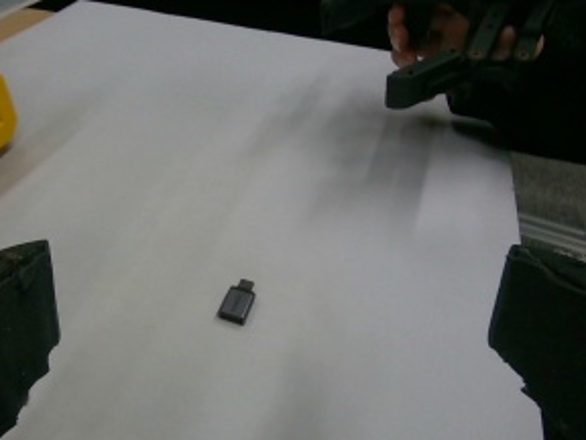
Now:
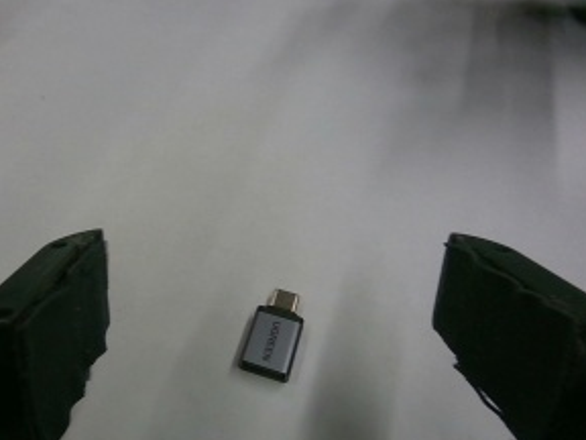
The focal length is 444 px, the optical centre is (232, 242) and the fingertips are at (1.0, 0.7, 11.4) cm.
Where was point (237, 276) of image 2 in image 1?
[219, 272]
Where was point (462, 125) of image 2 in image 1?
[363, 192]
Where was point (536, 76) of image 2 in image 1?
[417, 164]
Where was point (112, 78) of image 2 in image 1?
[149, 155]
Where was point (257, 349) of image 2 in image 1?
[228, 306]
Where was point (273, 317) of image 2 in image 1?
[238, 291]
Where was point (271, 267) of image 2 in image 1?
[239, 268]
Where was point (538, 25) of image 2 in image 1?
[426, 131]
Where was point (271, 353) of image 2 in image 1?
[235, 308]
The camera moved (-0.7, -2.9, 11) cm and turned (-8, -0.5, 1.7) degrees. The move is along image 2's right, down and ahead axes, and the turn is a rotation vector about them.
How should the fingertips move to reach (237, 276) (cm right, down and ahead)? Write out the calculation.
Same point in image 1: (219, 272)
Lens distortion: small
Corrected for the turn = (219, 272) rotated by (8, 0.5, -1.7) degrees = (223, 210)
Disparity in y = 210 - 276 = -66 px
Pixels from centre = 210 - 242 = -32 px
Depth = (focal length * move down - pixels from centre * move ahead) / disparity = (444 * (-2.9) - (-32) * 11) / (-66) = (-1287.6 - (-352)) / (-66) = -935.6 / (-66) = 14.2 cm
Right of the camera = (x - centre x) * depth / focal length = (237 - 232) * 14.2 / 444 = 0.2 cm
Down from the camera = (y - centre y) * depth / focal length = (276 - 242) * 14.2 / 444 = 1.1 cm
From the fingertips = (right, down, depth) - fingertips = (0.2, 1.1, 14.2) - (1.0, 0.7, 11.4) = (-0.8, 0.4, 2.8) cm
Between the fingers? no
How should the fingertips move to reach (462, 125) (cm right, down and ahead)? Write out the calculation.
Same point in image 1: (363, 192)
Lens distortion: small
Corrected for the turn = (363, 192) rotated by (8, 0.5, -1.7) degrees = (368, 123)
Disparity in x = 368 - 462 = -94 px
Pixels from centre = 368 - 232 = 136 px
Depth = (focal length * move right - pixels from centre * move ahead) / disparity = (444 * (-0.7) - 136 * 11) / (-94) = (-310.8 - 1496) / (-94) = -1806.8 / (-94) = 19.2 cm
Right of the camera ~ 10.0 cm
Down from the camera ~ -5.2 cm
From the fingertips = (right, down, depth) - fingertips = (10.0, -5.2, 19.2) - (1.0, 0.7, 11.4) = (9.0, -5.9, 7.8) cm
Between the fingers? no
